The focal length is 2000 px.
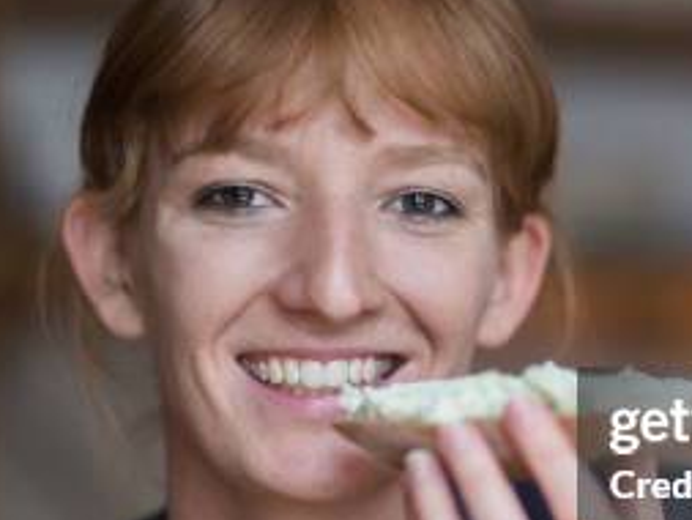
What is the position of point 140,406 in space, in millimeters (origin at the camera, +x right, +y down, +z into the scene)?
(-121, 86, 1187)

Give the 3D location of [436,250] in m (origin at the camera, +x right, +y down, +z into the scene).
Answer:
(0.04, 0.00, 0.96)

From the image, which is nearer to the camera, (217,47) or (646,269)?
(217,47)

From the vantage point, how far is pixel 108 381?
47.5 inches

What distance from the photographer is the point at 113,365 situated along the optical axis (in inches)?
46.8

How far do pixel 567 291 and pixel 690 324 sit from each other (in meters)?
1.65

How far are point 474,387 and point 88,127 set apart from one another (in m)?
0.30

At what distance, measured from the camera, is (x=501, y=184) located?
3.29ft

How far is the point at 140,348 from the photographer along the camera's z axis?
3.71 feet

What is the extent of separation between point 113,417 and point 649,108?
1959 millimetres

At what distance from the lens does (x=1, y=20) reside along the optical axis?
8.80 feet

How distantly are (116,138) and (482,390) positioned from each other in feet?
0.92

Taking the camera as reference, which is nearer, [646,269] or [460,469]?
[460,469]

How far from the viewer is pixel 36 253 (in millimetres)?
2634

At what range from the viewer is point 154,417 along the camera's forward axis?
1.18 metres

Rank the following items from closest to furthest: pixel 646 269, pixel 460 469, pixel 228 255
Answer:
pixel 460 469 → pixel 228 255 → pixel 646 269

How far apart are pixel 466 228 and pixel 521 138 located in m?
0.06

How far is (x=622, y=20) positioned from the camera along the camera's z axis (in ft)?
9.37

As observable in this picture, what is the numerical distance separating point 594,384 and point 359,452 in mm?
164

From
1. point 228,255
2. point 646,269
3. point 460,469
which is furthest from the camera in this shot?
point 646,269

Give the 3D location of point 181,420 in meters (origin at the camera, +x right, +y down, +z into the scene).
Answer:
(-0.08, 0.08, 1.02)

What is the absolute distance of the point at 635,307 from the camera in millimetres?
2757

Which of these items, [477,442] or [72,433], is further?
[72,433]
